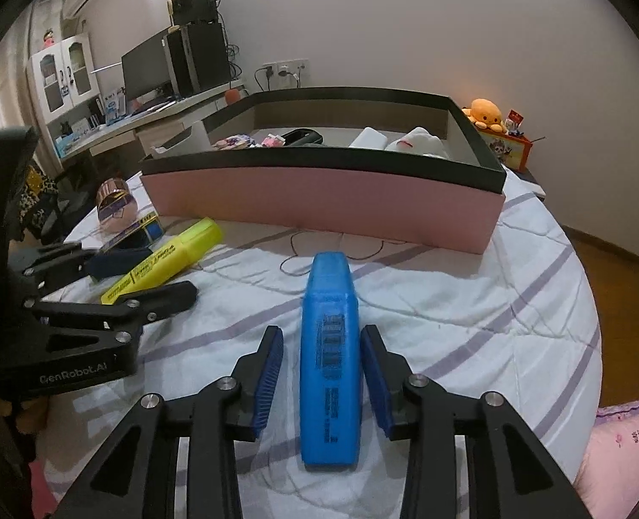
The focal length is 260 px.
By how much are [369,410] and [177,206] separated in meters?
0.21

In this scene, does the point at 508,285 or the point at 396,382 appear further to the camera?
the point at 508,285

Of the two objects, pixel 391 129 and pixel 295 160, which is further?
pixel 391 129

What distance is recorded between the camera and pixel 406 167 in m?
0.13

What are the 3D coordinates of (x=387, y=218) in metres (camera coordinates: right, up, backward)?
(0.041, 0.025, -0.152)

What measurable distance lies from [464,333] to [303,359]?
7.7 cm

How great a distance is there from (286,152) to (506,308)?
0.15 metres

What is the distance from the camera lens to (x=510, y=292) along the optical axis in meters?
0.12

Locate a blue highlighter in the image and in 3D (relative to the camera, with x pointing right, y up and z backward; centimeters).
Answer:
[331, 351], at (0.5, -3.6, -9.8)

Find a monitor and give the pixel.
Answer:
(155,70)

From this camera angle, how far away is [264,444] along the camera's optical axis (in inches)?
3.26

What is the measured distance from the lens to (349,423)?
8.1cm

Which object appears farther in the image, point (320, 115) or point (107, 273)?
point (320, 115)

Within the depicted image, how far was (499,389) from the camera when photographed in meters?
0.09

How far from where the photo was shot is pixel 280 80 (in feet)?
3.53

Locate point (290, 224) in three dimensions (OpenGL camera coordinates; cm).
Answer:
(-2.0, 2.4, -17.8)

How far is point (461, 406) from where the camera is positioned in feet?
0.21

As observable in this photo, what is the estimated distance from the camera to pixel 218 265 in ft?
0.52

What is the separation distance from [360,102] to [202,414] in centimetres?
35.5
